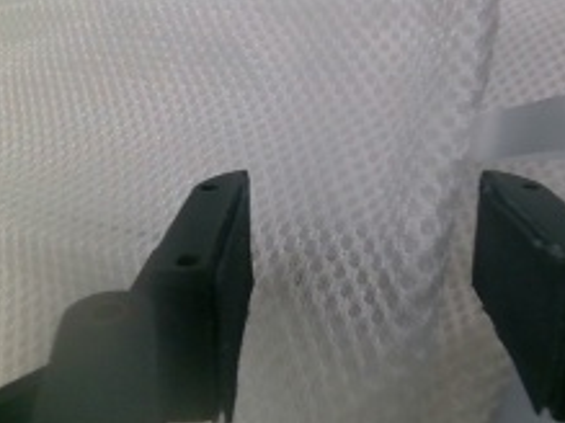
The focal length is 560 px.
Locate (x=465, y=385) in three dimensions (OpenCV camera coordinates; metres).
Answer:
(0.037, 0.035, 0.112)

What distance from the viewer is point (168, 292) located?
2.91 inches

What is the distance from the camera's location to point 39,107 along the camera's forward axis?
20.6 centimetres

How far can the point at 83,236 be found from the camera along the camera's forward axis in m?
0.175

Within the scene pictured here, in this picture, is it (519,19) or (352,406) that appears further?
(519,19)

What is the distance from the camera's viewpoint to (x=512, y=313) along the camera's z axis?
3.27 inches

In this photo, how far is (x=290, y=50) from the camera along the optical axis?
182 mm

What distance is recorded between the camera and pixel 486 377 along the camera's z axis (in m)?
0.111

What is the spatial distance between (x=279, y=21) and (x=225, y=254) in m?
0.132

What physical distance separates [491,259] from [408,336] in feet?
0.075

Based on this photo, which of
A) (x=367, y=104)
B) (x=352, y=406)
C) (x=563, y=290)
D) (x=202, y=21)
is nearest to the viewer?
(x=563, y=290)

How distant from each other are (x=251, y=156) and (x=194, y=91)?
0.037 m

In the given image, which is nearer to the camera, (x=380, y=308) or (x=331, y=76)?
(x=380, y=308)

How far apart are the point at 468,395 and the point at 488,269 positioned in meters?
0.033

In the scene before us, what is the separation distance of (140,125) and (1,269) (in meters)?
0.062

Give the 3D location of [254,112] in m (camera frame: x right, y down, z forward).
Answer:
(-0.009, -0.031, 0.175)

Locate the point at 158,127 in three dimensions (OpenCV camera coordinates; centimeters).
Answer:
(-4.0, -2.7, 18.4)

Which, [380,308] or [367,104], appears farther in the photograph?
[367,104]

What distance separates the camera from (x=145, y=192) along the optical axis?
0.567ft

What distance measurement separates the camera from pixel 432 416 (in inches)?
4.36

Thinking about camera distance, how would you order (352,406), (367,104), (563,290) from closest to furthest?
(563,290)
(352,406)
(367,104)

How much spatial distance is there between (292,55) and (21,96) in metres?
0.105

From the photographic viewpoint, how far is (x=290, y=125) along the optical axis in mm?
167
